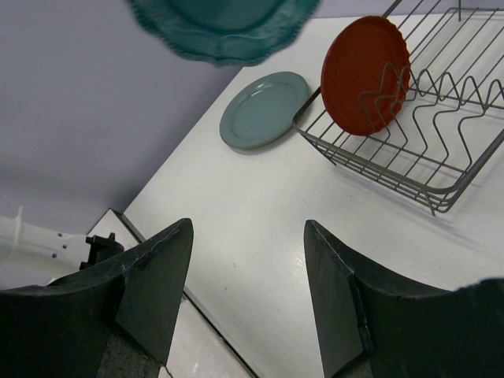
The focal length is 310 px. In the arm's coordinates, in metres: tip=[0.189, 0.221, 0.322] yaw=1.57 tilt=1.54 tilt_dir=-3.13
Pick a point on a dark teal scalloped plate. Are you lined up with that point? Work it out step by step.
Dark teal scalloped plate: at (217, 31)
Where the gripper would land if it went straight down: (386, 344)
Gap right in the image ≈ -0.037 m
Gap up in the image ≈ 0.224 m
Image right, in the arm's axes = (cos(yaw), sin(yaw)) = (cos(1.57), sin(1.57)) = (0.001, 1.000)
Image up, in the arm's axes = (-sin(yaw), cos(yaw)) = (-1.000, 0.001)
Move = gap right * image right + gap up * image up = -0.037 * (0.001, 1.000) + 0.224 * (-1.000, 0.001) = (-0.224, -0.037) m
Target = tip + move = (0.189, 0.221) + (-0.224, -0.037) = (-0.035, 0.184) m
Length of the move = sqrt((-0.224)^2 + (-0.037)^2) = 0.227 m
Lined up (within 0.02 m)? 0.227 >= 0.02, so no
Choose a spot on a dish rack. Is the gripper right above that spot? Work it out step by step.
Dish rack: at (446, 130)
Where the gripper would land if it went straight down: (386, 344)
Gap right in the image ≈ 0.155 m
Gap up in the image ≈ 0.271 m
Image right, in the arm's axes = (cos(yaw), sin(yaw)) = (cos(1.57), sin(1.57)) = (0.001, 1.000)
Image up, in the arm's axes = (-sin(yaw), cos(yaw)) = (-1.000, 0.001)
Move = gap right * image right + gap up * image up = 0.155 * (0.001, 1.000) + 0.271 * (-1.000, 0.001) = (-0.271, 0.155) m
Target = tip + move = (0.189, 0.221) + (-0.271, 0.155) = (-0.082, 0.376) m
Length of the move = sqrt((-0.271)^2 + 0.155^2) = 0.312 m
Lined up (within 0.02 m)? 0.312 >= 0.02, so no
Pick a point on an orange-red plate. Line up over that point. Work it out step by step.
Orange-red plate: at (366, 63)
Where the gripper would land if it went straight down: (386, 344)
Gap right in the image ≈ 0.083 m, ignoring height (the point only appears left of the landing spot because of the viewpoint)
Gap up in the image ≈ 0.367 m
Image right, in the arm's axes = (cos(yaw), sin(yaw)) = (cos(1.57), sin(1.57)) = (0.001, 1.000)
Image up, in the arm's axes = (-sin(yaw), cos(yaw)) = (-1.000, 0.001)
Move = gap right * image right + gap up * image up = 0.083 * (0.001, 1.000) + 0.367 * (-1.000, 0.001) = (-0.367, 0.083) m
Target = tip + move = (0.189, 0.221) + (-0.367, 0.083) = (-0.178, 0.304) m
Length of the move = sqrt((-0.367)^2 + 0.083^2) = 0.376 m
Already lined up (within 0.02 m)? 0.376 >= 0.02, so no
